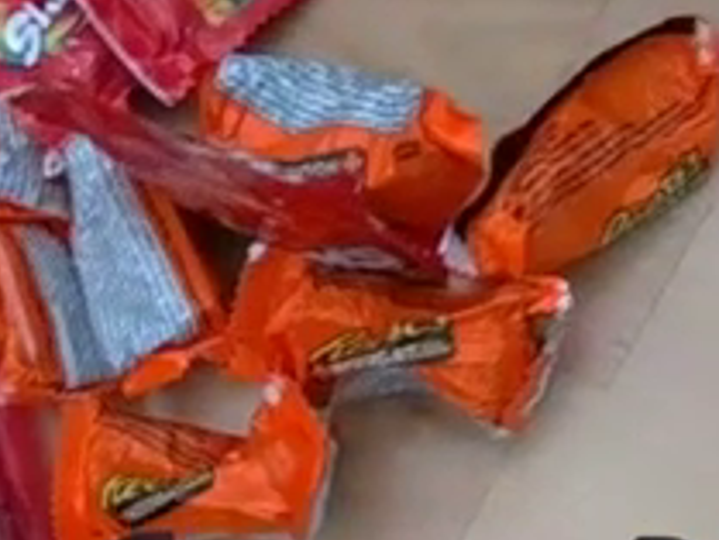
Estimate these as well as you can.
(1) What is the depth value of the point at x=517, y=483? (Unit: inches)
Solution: 9.1 in
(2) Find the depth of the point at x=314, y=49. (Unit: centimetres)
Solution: 28.5 cm
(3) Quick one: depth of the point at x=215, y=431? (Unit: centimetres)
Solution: 24.8 cm
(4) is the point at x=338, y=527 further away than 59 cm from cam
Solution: No
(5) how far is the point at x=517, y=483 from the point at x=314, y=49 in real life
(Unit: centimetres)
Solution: 12.1 cm
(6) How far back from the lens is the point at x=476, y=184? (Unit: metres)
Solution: 0.235 m
